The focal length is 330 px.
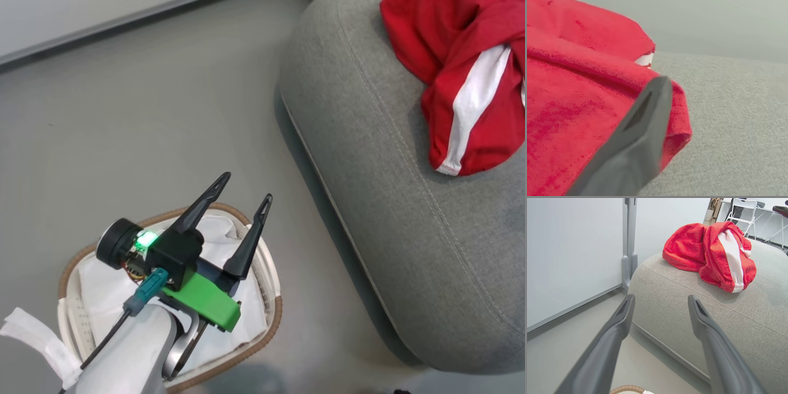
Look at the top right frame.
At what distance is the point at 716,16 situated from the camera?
2.487ft

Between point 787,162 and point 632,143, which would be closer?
point 632,143

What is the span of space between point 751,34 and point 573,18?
67.5cm

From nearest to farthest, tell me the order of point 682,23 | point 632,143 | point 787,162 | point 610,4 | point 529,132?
1. point 632,143
2. point 529,132
3. point 787,162
4. point 610,4
5. point 682,23

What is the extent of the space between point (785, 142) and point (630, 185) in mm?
330

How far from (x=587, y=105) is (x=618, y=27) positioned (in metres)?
0.113

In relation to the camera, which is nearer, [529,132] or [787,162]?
[529,132]

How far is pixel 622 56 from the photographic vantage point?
0.855 feet

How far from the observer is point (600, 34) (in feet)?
0.835

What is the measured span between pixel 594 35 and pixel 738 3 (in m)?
0.576

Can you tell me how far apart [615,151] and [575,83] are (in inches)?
3.97

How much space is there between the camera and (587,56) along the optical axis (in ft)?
0.611

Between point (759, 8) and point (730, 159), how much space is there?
1.831ft

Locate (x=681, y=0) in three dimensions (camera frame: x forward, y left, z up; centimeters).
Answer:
(69.7, -4.9, 20.8)

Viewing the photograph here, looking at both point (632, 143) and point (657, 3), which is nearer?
point (632, 143)

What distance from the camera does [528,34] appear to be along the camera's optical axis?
7.08 inches

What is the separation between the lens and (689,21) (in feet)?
2.446

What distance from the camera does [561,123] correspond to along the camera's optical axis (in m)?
0.172

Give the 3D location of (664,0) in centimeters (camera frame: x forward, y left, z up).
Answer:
(68.6, -1.4, 20.3)

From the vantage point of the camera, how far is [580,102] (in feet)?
0.581

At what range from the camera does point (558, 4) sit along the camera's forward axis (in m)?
0.248

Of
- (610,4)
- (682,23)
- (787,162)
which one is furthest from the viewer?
(682,23)

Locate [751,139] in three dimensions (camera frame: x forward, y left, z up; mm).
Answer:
(358, -102, -46)
